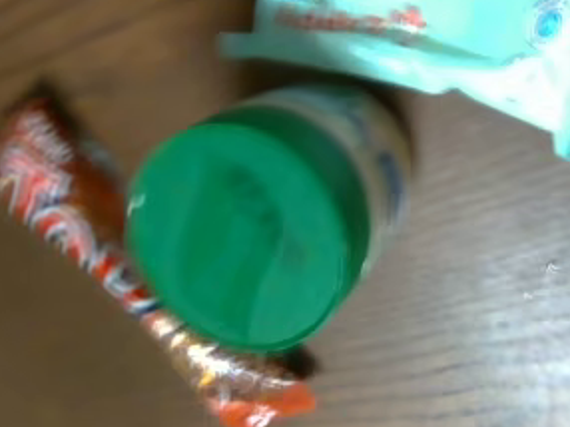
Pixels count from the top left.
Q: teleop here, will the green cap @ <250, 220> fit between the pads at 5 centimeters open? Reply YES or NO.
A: NO.
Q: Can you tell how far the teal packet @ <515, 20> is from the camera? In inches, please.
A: About 6.8 inches.
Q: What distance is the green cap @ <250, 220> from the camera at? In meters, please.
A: About 0.169 meters.
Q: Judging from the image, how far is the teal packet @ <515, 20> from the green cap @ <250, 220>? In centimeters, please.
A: About 8.9 centimeters.
